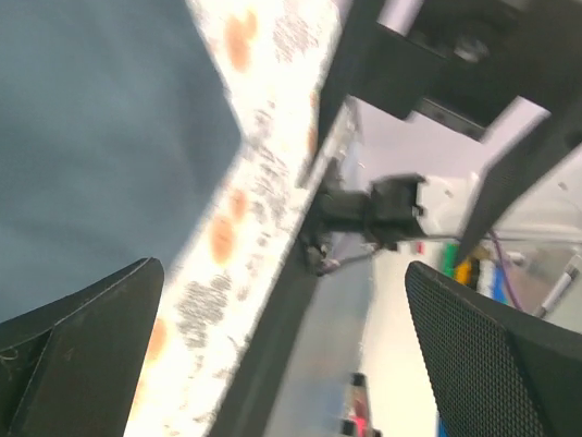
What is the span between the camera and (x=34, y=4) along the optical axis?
0.598 ft

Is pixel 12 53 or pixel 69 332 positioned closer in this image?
pixel 69 332

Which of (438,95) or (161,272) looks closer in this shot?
(161,272)

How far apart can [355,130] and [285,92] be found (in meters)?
0.373

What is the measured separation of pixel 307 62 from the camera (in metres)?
0.551

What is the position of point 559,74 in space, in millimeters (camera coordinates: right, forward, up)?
(127, 201, 68)

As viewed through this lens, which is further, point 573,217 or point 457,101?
point 573,217

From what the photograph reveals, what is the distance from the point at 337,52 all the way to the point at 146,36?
0.333 ft

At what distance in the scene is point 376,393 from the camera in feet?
7.606

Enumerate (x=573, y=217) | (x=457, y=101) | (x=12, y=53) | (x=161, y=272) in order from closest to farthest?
(x=161, y=272)
(x=12, y=53)
(x=457, y=101)
(x=573, y=217)

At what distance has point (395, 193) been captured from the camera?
0.563 m

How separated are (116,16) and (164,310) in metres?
0.180

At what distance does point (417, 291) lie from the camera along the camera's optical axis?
13.6cm

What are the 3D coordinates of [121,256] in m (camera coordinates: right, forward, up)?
(-0.085, 0.211, -0.019)

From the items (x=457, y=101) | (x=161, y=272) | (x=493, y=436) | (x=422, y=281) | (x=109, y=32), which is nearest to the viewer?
(x=493, y=436)

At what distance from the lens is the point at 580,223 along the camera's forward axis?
463mm

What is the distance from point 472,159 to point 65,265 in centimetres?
79.6

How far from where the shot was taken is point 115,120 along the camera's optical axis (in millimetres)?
203

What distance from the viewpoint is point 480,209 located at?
22.0 cm

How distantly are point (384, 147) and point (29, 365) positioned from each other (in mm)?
850

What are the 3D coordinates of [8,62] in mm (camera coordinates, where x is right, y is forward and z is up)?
(-119, 175, 65)

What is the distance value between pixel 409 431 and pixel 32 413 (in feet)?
8.015

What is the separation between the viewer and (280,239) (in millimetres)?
485
